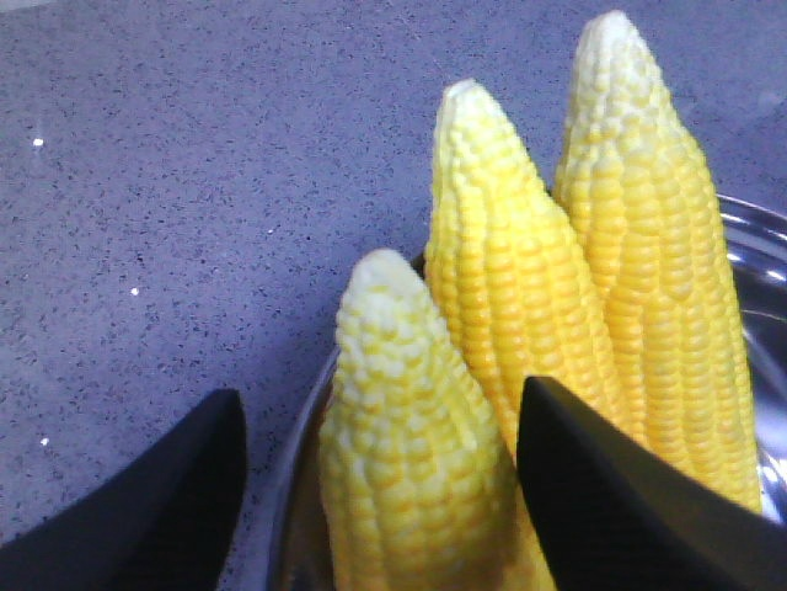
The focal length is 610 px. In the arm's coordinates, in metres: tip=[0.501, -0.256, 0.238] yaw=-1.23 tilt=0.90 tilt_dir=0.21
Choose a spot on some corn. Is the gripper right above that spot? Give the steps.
Corn: pixel (424, 505)
Going straight down, the gripper lands at: (379, 421)
Error right in the picture ≈ 0.008 m
Error up in the picture ≈ -0.016 m
Picture right, in the arm's axes = (cos(yaw), sin(yaw)) = (cos(-1.23), sin(-1.23)) = (0.334, -0.942)
Picture up, in the arm's axes = (-sin(yaw), cos(yaw)) = (0.942, 0.334)
Move = error right * picture right + error up * picture up = 0.008 * (0.334, -0.942) + (-0.016) * (0.942, 0.334) = (-0.012, -0.013) m
New position = tip + move = (0.501, -0.256) + (-0.012, -0.013) = (0.489, -0.269) m
Distance to move = sqrt((-0.012)^2 + (-0.013)^2) = 0.018 m
Lined up (within 0.02 m)? 0.018 < 0.02, so yes
